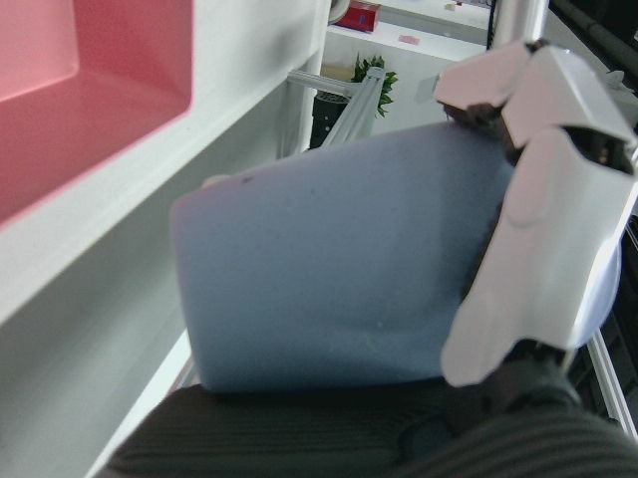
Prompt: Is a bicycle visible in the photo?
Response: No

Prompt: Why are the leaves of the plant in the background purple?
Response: The leaves of the plant in the background are not purple; they are green.

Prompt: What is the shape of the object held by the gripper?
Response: It is roughly cylindrical, with a flat end and rounded edges.

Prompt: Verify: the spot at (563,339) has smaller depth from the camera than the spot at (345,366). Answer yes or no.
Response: yes

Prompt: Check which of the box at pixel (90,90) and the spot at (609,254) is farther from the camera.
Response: the box at pixel (90,90)

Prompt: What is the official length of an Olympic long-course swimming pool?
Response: 50 metres

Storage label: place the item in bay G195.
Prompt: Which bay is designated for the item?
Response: Bay G195

